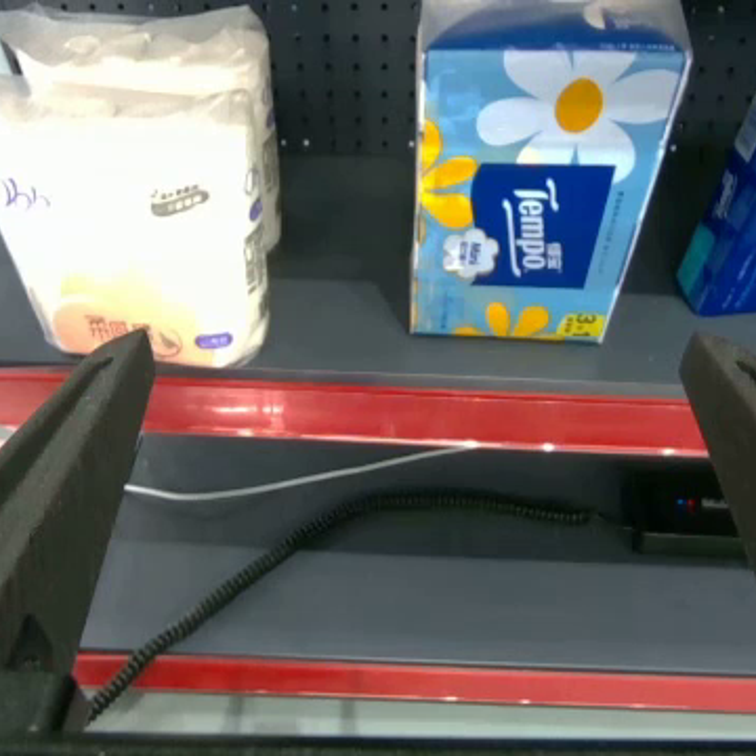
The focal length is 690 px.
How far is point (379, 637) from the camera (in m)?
0.75
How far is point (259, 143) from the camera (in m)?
0.43
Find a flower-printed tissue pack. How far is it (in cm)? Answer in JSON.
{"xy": [553, 74], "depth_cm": 34.9}
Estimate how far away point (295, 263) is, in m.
0.54
